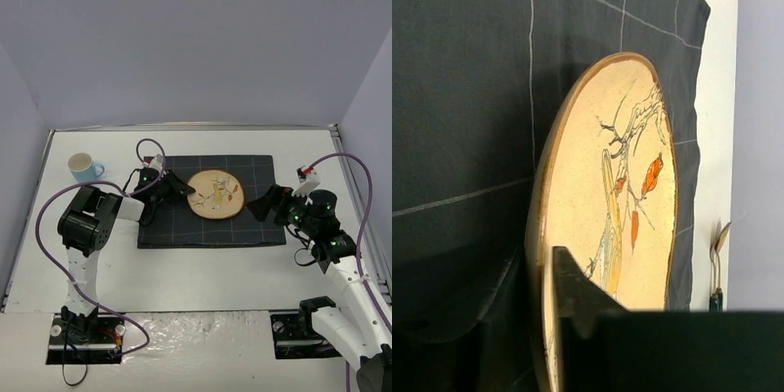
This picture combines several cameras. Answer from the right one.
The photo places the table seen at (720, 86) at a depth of 0.516m.
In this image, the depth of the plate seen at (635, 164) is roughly 0.247m.
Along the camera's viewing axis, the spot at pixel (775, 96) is 0.643m out.
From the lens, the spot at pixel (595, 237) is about 0.209m away.
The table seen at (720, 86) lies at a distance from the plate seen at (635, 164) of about 0.328m.
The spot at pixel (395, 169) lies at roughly 0.110m from the camera.
